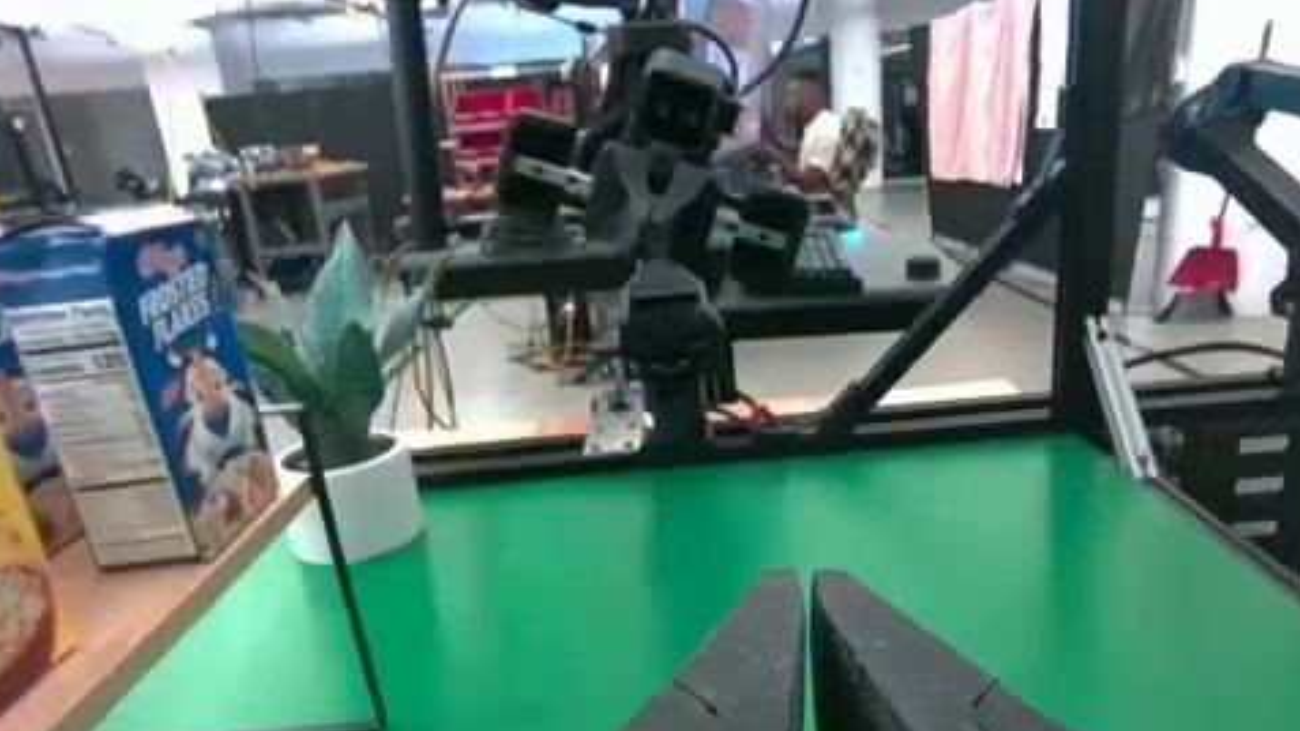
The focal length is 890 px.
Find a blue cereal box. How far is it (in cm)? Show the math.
Pixel: (113, 293)
Opposite edges: (88, 216), (201, 555)
Apparent size = sqrt((201 - 88)**2 + (555 - 216)**2) = 357 px
True size ~ 12.3 cm
Distance from the camera = focal length * true size / apparent size = 890 * 12.3 / 357 = 30.7 cm
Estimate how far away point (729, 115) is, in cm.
53.7
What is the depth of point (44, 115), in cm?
418.2
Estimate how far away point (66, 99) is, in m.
4.49
